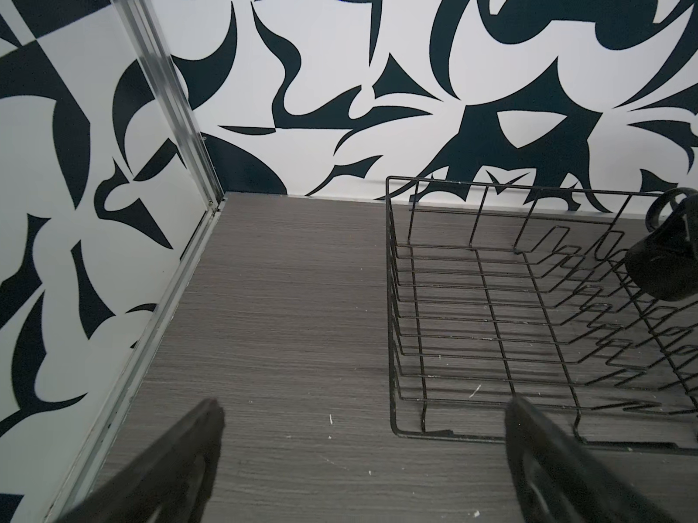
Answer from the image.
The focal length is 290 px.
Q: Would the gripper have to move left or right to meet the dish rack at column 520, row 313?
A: Right.
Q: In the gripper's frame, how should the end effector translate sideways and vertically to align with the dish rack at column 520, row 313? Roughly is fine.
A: Right 25 cm and down 19 cm.
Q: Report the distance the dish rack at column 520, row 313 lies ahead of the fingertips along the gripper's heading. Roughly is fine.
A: 30 cm.
